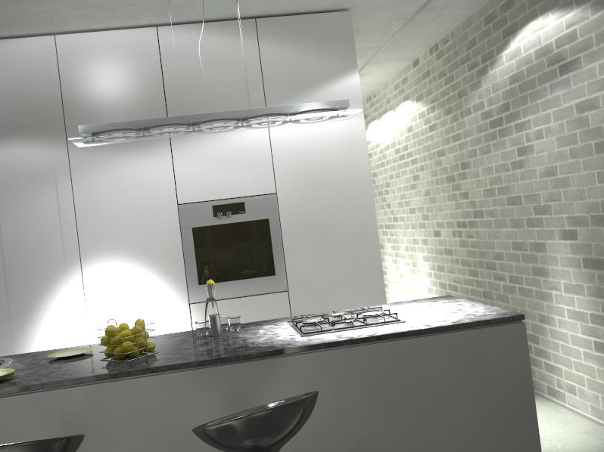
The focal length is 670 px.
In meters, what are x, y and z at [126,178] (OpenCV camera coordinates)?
(-1.21, -0.33, 4.60)

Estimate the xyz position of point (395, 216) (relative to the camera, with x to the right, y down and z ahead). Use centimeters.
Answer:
(113, -12, 820)

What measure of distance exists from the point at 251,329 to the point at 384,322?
73 cm

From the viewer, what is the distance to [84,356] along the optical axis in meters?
3.22

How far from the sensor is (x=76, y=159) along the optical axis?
14.9ft

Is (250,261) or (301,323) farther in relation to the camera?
(250,261)

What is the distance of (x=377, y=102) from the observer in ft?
27.4

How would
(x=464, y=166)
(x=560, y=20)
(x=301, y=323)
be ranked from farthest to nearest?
(x=464, y=166) → (x=560, y=20) → (x=301, y=323)

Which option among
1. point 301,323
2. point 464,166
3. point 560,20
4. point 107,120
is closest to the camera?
point 301,323

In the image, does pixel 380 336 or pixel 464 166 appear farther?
pixel 464 166

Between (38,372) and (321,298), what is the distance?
7.47 feet

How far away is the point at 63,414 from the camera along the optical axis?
2.71 metres

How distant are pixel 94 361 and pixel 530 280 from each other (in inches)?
130

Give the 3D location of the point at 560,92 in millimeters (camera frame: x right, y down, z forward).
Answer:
(1647, -853, 4326)

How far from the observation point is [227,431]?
7.10 feet

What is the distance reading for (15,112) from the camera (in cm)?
450

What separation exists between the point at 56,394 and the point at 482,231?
4022 mm

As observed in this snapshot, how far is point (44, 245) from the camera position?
4517mm

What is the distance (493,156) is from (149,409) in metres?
3.63

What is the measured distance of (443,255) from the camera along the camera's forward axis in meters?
6.74

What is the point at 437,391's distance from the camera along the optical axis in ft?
9.69

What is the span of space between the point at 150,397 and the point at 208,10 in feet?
9.15

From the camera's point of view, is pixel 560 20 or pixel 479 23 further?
pixel 479 23
